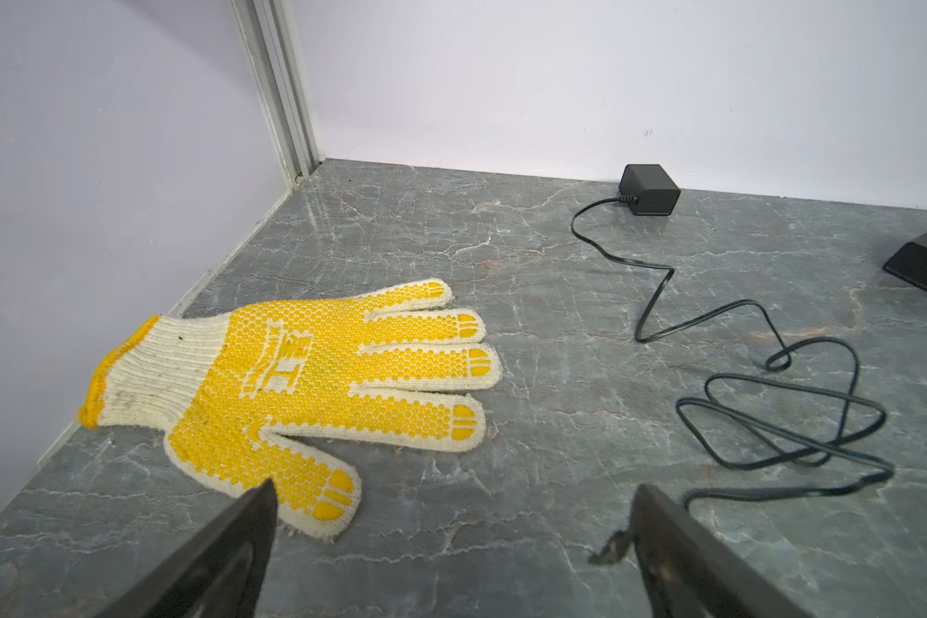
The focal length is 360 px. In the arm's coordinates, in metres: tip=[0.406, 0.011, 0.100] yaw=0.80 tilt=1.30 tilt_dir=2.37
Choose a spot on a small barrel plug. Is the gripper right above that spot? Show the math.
Small barrel plug: at (609, 552)
Spot straight below the gripper: (442, 594)
Error right in the picture ≈ 0.076 m
Error up in the picture ≈ 0.012 m
Picture right, in the arm's axes = (cos(yaw), sin(yaw)) = (cos(0.80), sin(0.80)) = (0.697, 0.717)
Picture up, in the arm's axes = (-sin(yaw), cos(yaw)) = (-0.717, 0.697)
Move = error right × picture right + error up × picture up = 0.076 × (0.697, 0.717) + 0.012 × (-0.717, 0.697) = (0.044, 0.063) m
Goal = tip + move = (0.406, 0.011) + (0.044, 0.063) = (0.450, 0.074) m
Length of the move = √(0.044² + 0.063²) = 0.077 m
Lined up (within 0.02 m)? 0.077 ≥ 0.02, so no
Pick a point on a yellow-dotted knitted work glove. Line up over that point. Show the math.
Yellow-dotted knitted work glove: at (302, 388)
Spot straight below the gripper: (442, 594)
Error right in the picture ≈ -0.081 m
Error up in the picture ≈ 0.092 m
Picture right, in the arm's axes = (cos(yaw), sin(yaw)) = (cos(0.80), sin(0.80)) = (0.697, 0.717)
Picture up, in the arm's axes = (-sin(yaw), cos(yaw)) = (-0.717, 0.697)
Move = error right × picture right + error up × picture up = -0.081 × (0.697, 0.717) + 0.092 × (-0.717, 0.697) = (-0.122, 0.006) m
Goal = tip + move = (0.406, 0.011) + (-0.122, 0.006) = (0.284, 0.017) m
Length of the move = √((-0.122)² + 0.006²) = 0.122 m
Lined up before moving (within 0.02 m)? 0.122 ≥ 0.02, so no
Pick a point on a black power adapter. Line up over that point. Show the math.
Black power adapter: at (648, 189)
Spot straight below the gripper: (442, 594)
Error right in the picture ≈ 0.191 m
Error up in the picture ≈ 0.270 m
Picture right, in the arm's axes = (cos(yaw), sin(yaw)) = (cos(0.80), sin(0.80)) = (0.697, 0.717)
Picture up, in the arm's axes = (-sin(yaw), cos(yaw)) = (-0.717, 0.697)
Move = error right × picture right + error up × picture up = 0.191 × (0.697, 0.717) + 0.270 × (-0.717, 0.697) = (-0.060, 0.325) m
Goal = tip + move = (0.406, 0.011) + (-0.060, 0.325) = (0.346, 0.336) m
Length of the move = √((-0.060)² + 0.325²) = 0.330 m
Lined up before moving (within 0.02 m)? 0.330 ≥ 0.02, so no
